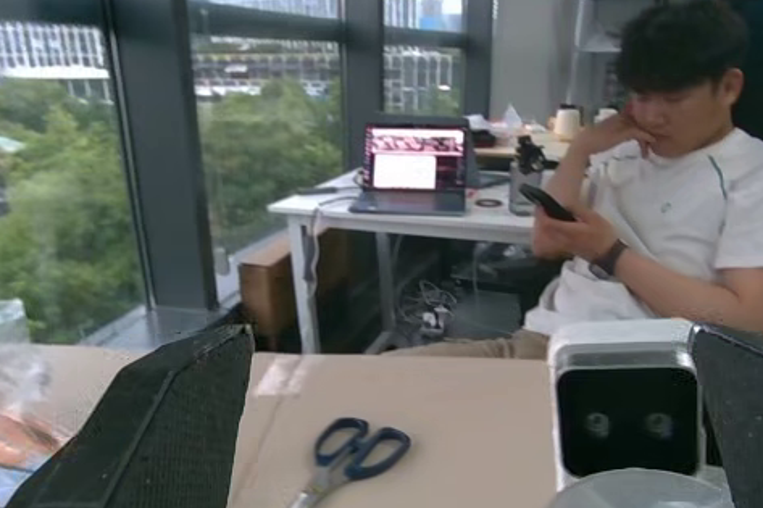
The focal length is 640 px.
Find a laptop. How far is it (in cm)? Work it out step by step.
Location: (418, 162)
Edges: (365, 167), (466, 171)
Size in the image = √((466 − 365)² + (171 − 167)²) = 101 px
Real size ≈ 27.5 cm
Depth = focal length × real size ÷ size in the image = 640 × 27.5 ÷ 101 = 174.3 cm
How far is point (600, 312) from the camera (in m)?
1.08
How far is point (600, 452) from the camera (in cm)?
17.5
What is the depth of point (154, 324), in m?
1.55
